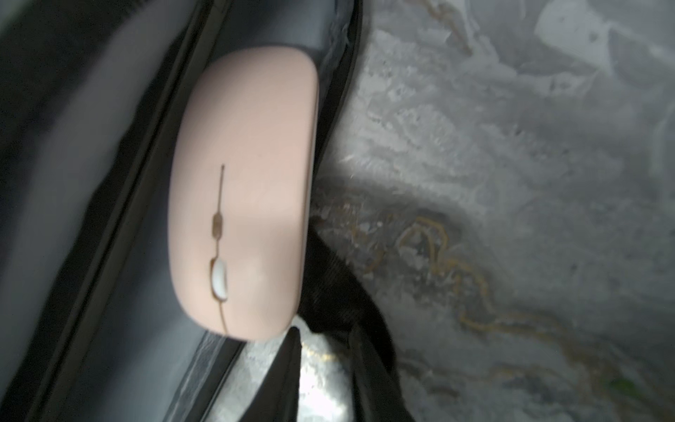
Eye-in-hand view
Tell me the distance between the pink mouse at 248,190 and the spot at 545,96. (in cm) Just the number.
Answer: 12.1
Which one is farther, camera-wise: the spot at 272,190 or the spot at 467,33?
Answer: spot at 467,33
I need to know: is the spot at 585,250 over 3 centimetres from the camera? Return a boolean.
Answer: true
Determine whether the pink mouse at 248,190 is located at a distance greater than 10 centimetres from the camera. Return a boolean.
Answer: false
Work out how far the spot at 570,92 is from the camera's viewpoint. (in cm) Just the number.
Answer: 9.4
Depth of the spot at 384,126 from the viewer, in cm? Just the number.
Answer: 11.1
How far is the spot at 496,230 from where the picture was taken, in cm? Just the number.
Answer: 9.4
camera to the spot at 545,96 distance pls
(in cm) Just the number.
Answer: 9.6
